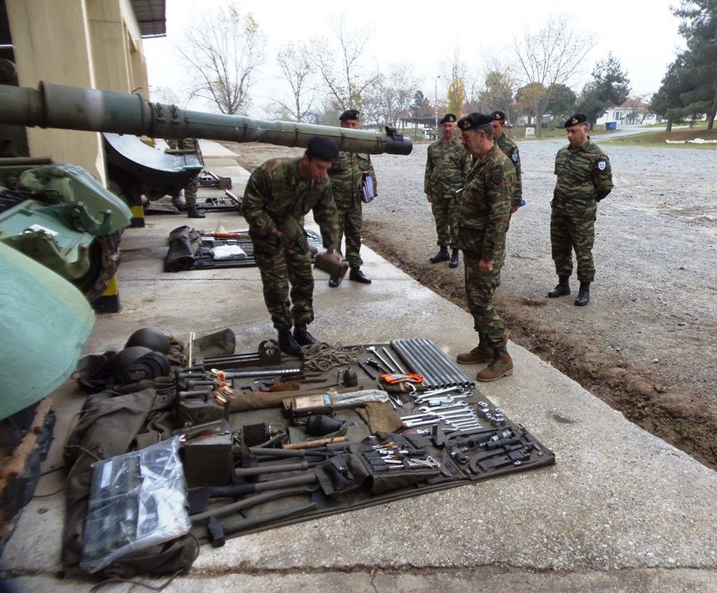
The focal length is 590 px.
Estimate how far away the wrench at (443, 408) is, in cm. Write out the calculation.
Opposite edges: (418, 410), (468, 404)
Actual span parallel to the image plane ≈ 32.9 cm
Span in the image = √((468 - 418)² + (410 - 404)²) = 50 px
Distance from the camera = focal length · actual span / span in the image = 590 · 32.9 / 50 = 388.2 cm
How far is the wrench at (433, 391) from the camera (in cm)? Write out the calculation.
Opposite edges: (410, 396), (463, 387)
Actual span parallel to the image plane ≈ 36.9 cm
Span in the image = √((463 - 410)² + (396 - 387)²) = 54 px
Distance from the camera = focal length · actual span / span in the image = 590 · 36.9 / 54 = 403.2 cm
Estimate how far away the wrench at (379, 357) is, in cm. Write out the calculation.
Opposite edges: (368, 347), (394, 373)
Actual span parallel to the image plane ≈ 28.2 cm
Span in the image = √((394 - 368)² + (373 - 347)²) = 37 px
Distance from the camera = focal length · actual span / span in the image = 590 · 28.2 / 37 = 449.7 cm
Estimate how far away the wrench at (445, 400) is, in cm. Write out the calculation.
Opposite edges: (417, 403), (464, 398)
Actual span parallel to the image plane ≈ 31.0 cm
Span in the image = √((464 - 417)² + (403 - 398)²) = 47 px
Distance from the camera = focal length · actual span / span in the image = 590 · 31.0 / 47 = 389.1 cm
